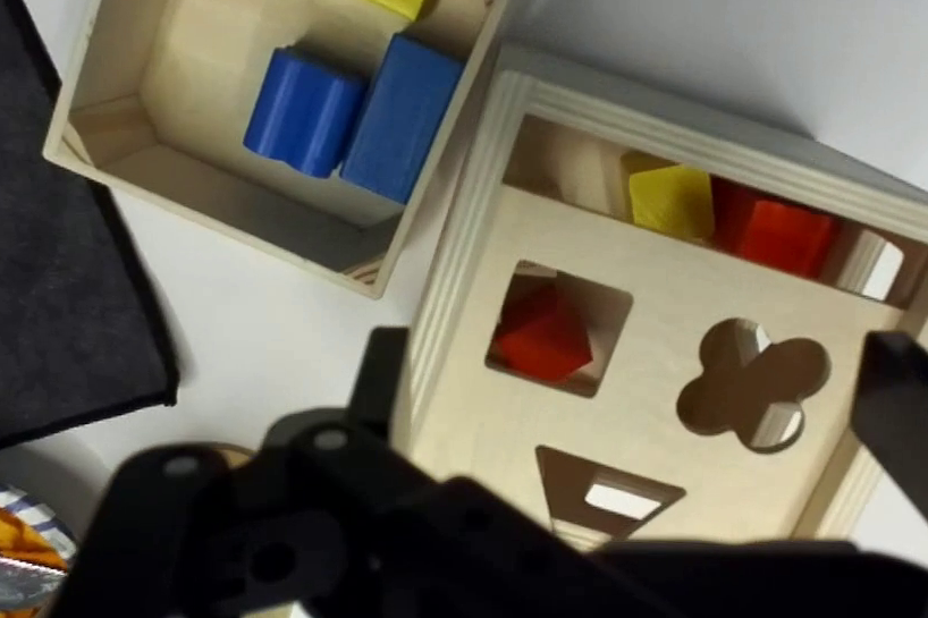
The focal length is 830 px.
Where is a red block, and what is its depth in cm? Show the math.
Position in the image: (770, 233)
Edge pixels: (715, 213), (828, 250)
Size in the image = √((828 − 715)² + (250 − 213)²) = 119 px
Real size ≈ 4.4 cm
Distance from the camera = focal length × real size / size in the image = 830 × 4.4 / 119 = 30.7 cm
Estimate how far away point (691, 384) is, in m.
0.27
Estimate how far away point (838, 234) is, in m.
0.29
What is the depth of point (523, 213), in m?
0.24
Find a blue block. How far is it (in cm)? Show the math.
Position in the image: (308, 104)
Edge pixels: (286, 162), (321, 64)
Size in the image = √((321 − 286)² + (162 − 64)²) = 104 px
Real size ≈ 4.1 cm
Distance from the camera = focal length × real size / size in the image = 830 × 4.1 / 104 = 32.7 cm
